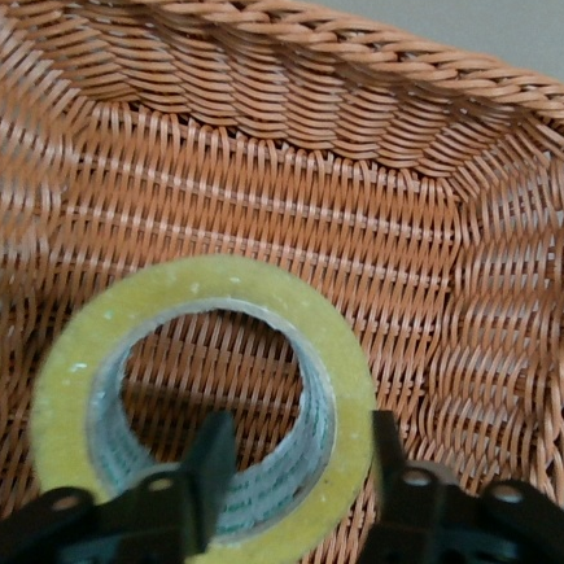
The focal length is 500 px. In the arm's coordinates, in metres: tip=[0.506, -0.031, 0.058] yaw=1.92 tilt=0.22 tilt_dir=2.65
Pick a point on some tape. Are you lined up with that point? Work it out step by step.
Tape: at (292, 498)
Spot straight below the gripper: (286, 394)
Gap right in the picture ≈ -0.003 m
Gap up in the picture ≈ -0.022 m
Picture right, in the arm's axes = (cos(yaw), sin(yaw)) = (cos(1.92), sin(1.92)) = (-0.342, 0.940)
Picture up, in the arm's axes = (-sin(yaw), cos(yaw)) = (-0.940, -0.342)
Move = gap right × picture right + gap up × picture up = -0.003 × (-0.342, 0.940) + (-0.022) × (-0.940, -0.342) = (0.022, 0.005) m
Target = tip + move = (0.506, -0.031) + (0.022, 0.005) = (0.528, -0.026) m
Distance to move = √(0.022² + 0.005²) = 0.023 m
Lined up (within 0.02 m)? 0.023 ≥ 0.02, so no
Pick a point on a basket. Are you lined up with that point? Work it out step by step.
Basket: at (127, 110)
Spot straight below the gripper: (286, 394)
Gap right in the picture ≈ -0.065 m
Gap up in the picture ≈ 0.123 m
Picture right, in the arm's axes = (cos(yaw), sin(yaw)) = (cos(1.92), sin(1.92)) = (-0.342, 0.940)
Picture up, in the arm's axes = (-sin(yaw), cos(yaw)) = (-0.940, -0.342)
Move = gap right × picture right + gap up × picture up = -0.065 × (-0.342, 0.940) + 0.123 × (-0.940, -0.342) = (-0.093, -0.103) m
Target = tip + move = (0.506, -0.031) + (-0.093, -0.103) = (0.413, -0.134) m
Distance to move = √((-0.093)² + (-0.103)²) = 0.139 m
Lined up (within 0.02 m)? 0.139 ≥ 0.02, so no
